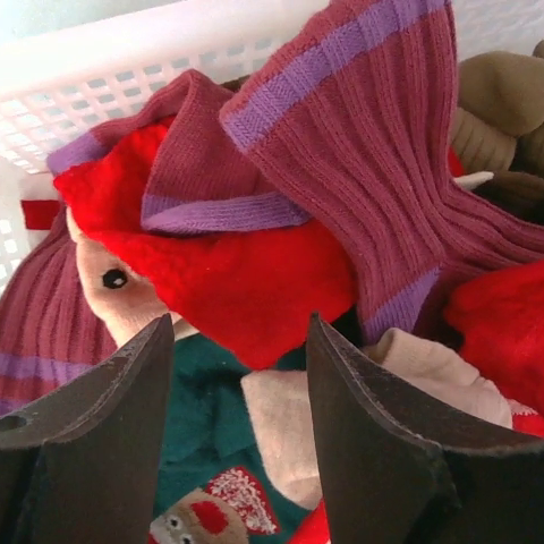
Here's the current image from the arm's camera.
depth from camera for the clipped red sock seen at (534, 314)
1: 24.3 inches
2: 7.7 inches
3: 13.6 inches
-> 2
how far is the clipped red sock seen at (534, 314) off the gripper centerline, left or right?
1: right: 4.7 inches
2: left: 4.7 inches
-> 1
